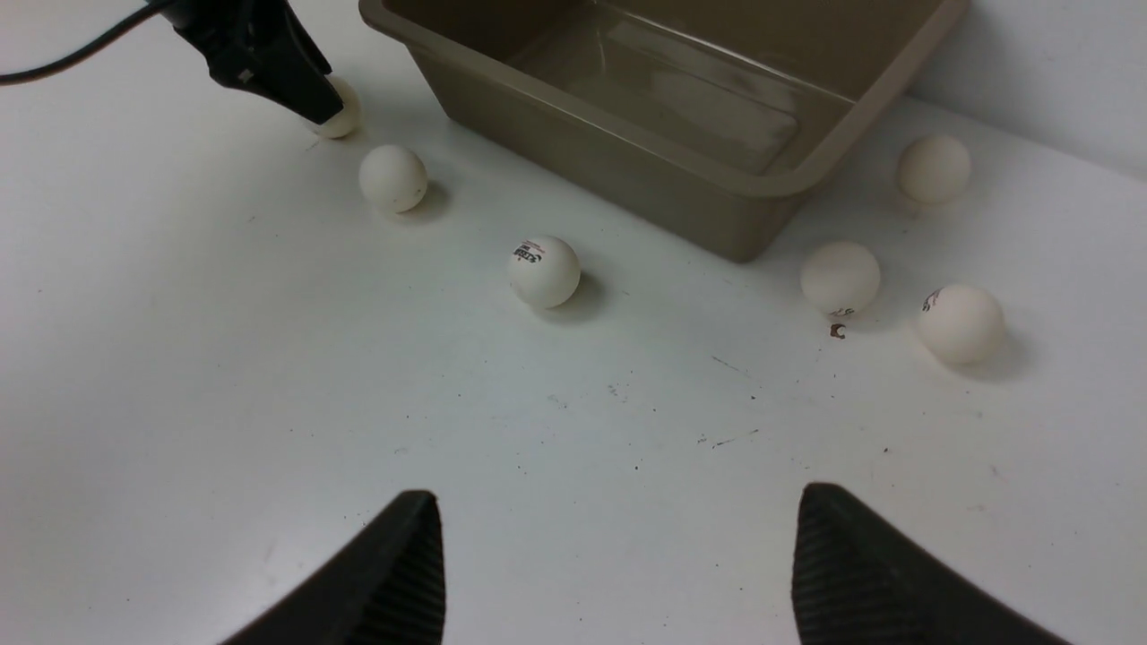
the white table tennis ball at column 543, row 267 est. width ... 1.5in
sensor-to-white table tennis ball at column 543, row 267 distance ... 17.0in
